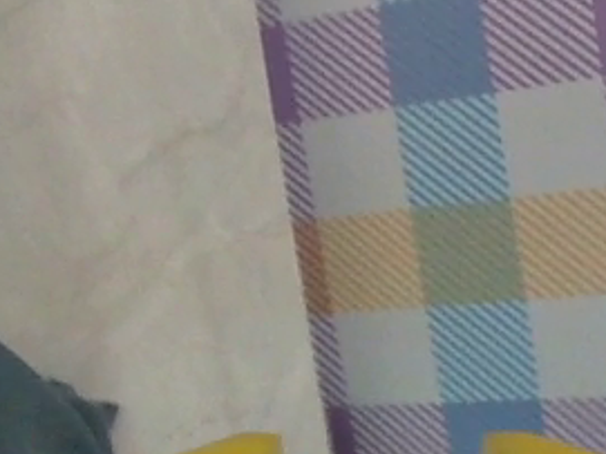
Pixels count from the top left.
> please estimate depth for the spot at pixel (101, 370)
No need to be exact.
49 cm
> what is distance of the spot at pixel (70, 294) to the camera
No need to be exact.
47 cm
> Say how far the spot at pixel (401, 273) is from the spot at pixel (70, 294). No need to be exact.
36 cm
